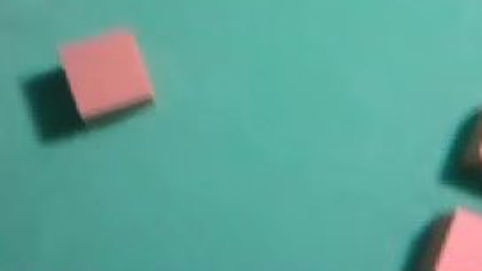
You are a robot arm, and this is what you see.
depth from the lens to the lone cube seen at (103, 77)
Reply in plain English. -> The range from the camera to the lone cube seen at (103, 77) is 13.6 inches.
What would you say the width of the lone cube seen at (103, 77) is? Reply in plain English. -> The real-world width of the lone cube seen at (103, 77) is close to 1.2 inches.
